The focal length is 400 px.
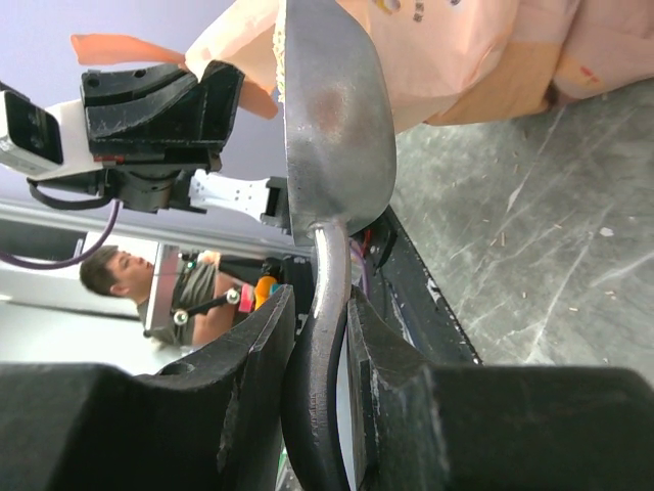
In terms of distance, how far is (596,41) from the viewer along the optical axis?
0.710 ft

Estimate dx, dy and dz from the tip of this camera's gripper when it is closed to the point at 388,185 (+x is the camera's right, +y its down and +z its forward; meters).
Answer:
(0.025, -0.040, -0.001)

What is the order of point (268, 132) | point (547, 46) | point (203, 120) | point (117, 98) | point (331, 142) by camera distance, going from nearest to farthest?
point (331, 142), point (547, 46), point (117, 98), point (203, 120), point (268, 132)

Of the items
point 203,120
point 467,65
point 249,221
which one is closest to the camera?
point 467,65

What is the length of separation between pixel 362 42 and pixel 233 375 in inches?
4.74

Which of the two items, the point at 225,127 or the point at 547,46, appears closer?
the point at 547,46

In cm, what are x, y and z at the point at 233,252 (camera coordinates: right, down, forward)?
(-22.4, 1.9, 89.1)

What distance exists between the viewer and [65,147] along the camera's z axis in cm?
29.7

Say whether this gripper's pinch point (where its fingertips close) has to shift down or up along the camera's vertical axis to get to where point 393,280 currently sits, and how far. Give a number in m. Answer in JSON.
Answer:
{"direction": "down", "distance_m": 0.027}

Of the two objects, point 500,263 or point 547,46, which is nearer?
point 547,46

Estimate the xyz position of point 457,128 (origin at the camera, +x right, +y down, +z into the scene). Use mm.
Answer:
(126, -118, 411)

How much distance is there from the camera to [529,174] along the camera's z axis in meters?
0.30

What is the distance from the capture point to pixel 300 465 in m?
0.10

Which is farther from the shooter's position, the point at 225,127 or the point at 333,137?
the point at 225,127

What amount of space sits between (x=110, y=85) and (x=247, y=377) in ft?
0.96

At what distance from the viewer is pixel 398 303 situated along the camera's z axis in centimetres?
46.4

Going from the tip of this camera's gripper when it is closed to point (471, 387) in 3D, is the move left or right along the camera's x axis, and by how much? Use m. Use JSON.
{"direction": "right", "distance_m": 0.016}

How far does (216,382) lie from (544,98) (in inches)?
10.81

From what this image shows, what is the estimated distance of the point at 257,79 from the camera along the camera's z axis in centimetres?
24.1

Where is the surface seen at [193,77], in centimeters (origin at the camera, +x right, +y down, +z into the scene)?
(-9.9, -11.6, 28.0)

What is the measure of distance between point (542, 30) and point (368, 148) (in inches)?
6.04

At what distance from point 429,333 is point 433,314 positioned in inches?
0.77

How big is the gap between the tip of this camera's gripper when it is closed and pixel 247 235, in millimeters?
768

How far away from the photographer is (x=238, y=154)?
824 millimetres

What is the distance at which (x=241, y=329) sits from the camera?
0.324 ft

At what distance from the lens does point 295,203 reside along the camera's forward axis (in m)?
0.13

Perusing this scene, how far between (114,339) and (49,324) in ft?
1.60
